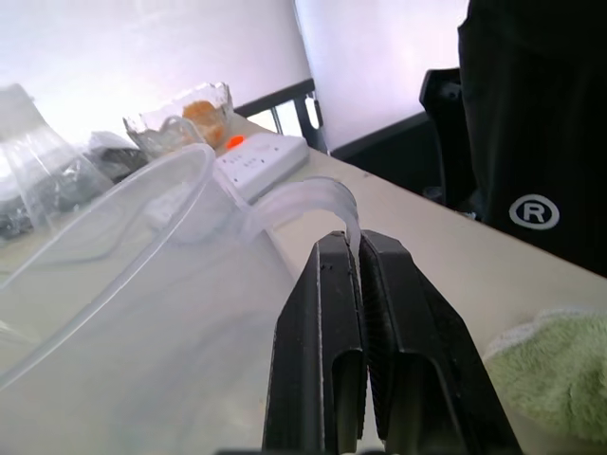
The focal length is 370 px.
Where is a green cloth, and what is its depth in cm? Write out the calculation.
Location: (551, 379)
Edge pixels: (544, 314), (544, 429)
Size in the image = 429 - 314 = 115 px
Physical size ~ 4.8 cm
Distance = focal length * physical size / size in the image = 370 * 4.8 / 115 = 15.4 cm
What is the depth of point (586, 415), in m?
0.14
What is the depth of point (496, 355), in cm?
16.9
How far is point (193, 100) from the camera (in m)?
0.59
